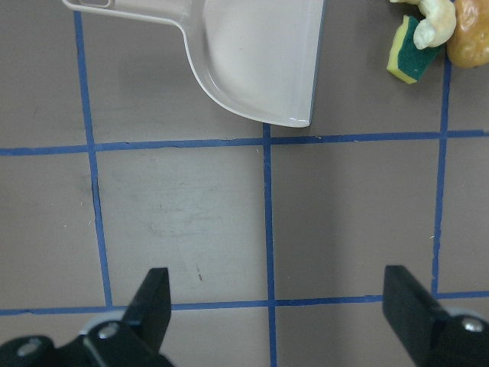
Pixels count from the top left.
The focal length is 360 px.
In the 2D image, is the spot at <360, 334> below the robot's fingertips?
yes
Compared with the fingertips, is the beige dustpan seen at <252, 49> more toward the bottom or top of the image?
top
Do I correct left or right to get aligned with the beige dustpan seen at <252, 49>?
left
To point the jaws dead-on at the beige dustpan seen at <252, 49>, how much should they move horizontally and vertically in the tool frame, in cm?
2cm left / 14cm up
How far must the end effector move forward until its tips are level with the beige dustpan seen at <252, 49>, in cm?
34cm
